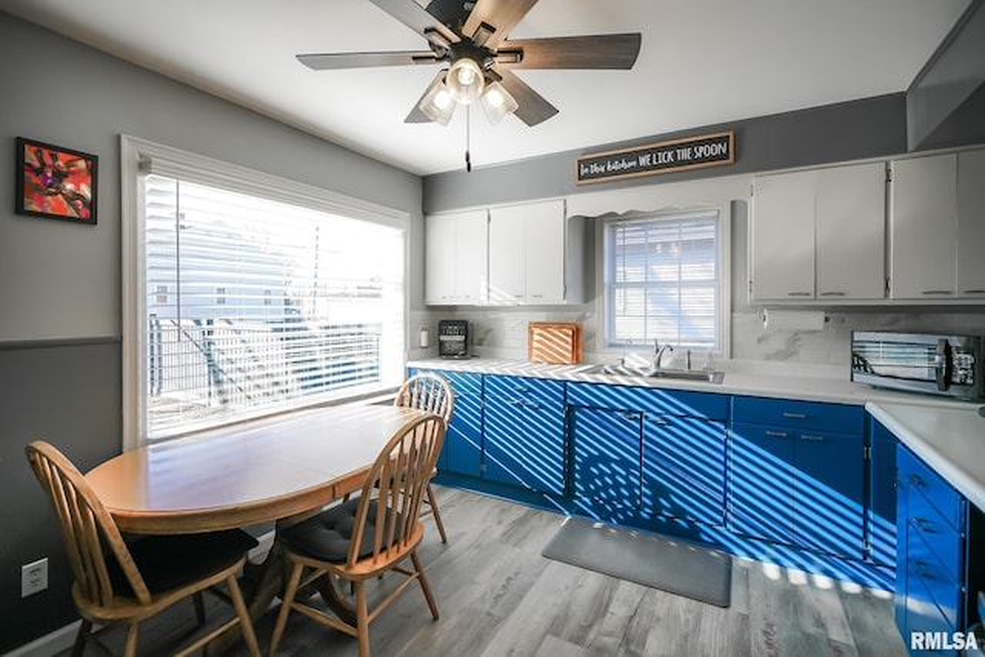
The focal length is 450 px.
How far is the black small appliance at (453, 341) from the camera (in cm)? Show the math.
Edges: (453, 319), (453, 357)
Actual span ≈ 33.6 cm
Span in pixels = 357 − 319 = 38 px
Depth = focal length × actual span / span in pixels = 450 × 33.6 / 38 = 397.9 cm
